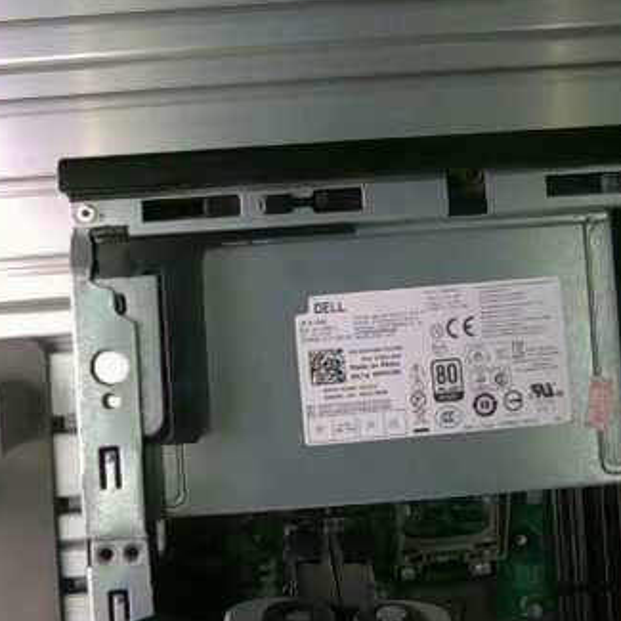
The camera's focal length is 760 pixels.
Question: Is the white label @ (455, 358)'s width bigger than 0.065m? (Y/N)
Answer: N.

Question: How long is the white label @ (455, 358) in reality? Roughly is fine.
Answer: Approx. 0.08m.

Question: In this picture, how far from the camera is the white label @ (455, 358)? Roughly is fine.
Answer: Approx. 0.22m.

